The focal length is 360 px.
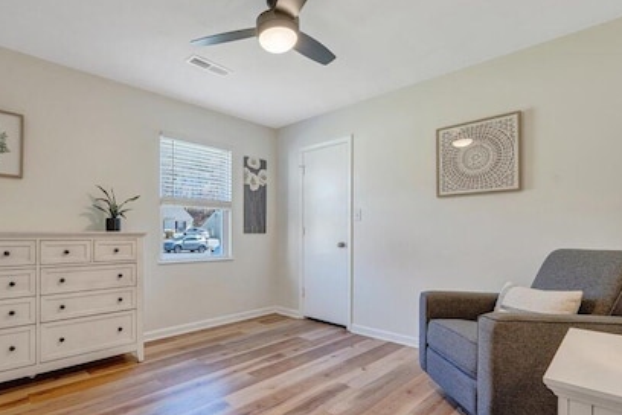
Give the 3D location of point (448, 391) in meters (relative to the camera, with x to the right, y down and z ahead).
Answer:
(0.79, 1.10, 2.17)

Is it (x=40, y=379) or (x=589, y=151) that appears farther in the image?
(x=589, y=151)

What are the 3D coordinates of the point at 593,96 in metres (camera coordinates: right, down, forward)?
(1.83, -0.71, 2.74)

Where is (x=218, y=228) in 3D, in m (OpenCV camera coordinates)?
(-1.10, 0.26, 4.02)

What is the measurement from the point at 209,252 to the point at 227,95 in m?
1.68

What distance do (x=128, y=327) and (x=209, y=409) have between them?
3.64 ft

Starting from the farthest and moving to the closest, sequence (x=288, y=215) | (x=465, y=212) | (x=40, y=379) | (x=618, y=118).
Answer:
(x=288, y=215), (x=465, y=212), (x=618, y=118), (x=40, y=379)

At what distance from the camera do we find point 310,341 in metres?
3.35

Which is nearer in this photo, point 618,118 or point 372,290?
point 618,118

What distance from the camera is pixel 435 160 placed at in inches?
132

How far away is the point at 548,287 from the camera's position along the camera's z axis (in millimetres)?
2405

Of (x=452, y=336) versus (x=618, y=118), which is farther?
(x=618, y=118)

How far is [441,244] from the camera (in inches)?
129

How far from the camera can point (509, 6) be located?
2.45 meters

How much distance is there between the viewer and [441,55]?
3.02 metres

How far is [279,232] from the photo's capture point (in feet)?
15.0

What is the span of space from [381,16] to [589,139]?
1622 mm

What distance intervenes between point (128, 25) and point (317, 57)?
126cm

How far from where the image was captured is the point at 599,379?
929 millimetres

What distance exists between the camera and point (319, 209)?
4170 mm

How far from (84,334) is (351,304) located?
251 centimetres

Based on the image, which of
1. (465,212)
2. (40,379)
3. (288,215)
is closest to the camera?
(40,379)

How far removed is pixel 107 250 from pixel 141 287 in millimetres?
398
